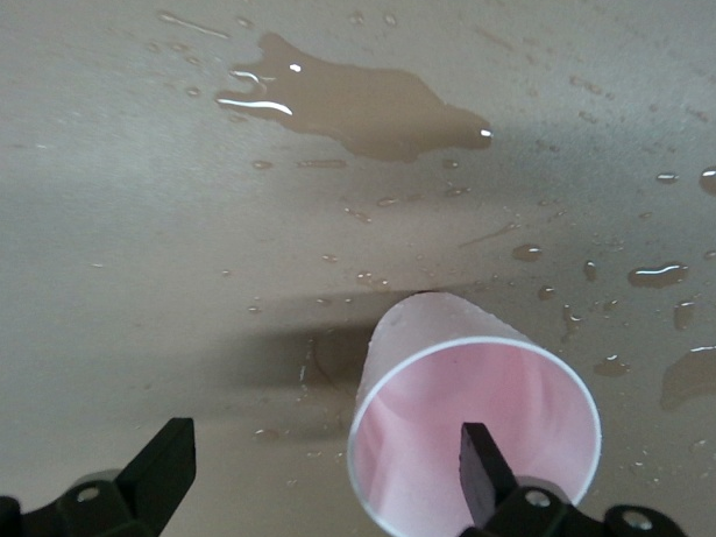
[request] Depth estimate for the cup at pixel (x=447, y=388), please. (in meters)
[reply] 0.216 m
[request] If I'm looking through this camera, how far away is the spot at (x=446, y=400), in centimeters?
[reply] 21.3 cm
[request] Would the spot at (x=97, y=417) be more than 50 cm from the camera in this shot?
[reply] nope
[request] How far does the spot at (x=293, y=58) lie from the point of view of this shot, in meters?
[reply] 0.187 m
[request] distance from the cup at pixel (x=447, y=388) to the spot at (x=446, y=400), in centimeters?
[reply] 0.6 cm
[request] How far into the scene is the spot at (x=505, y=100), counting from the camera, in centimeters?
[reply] 19.3 cm
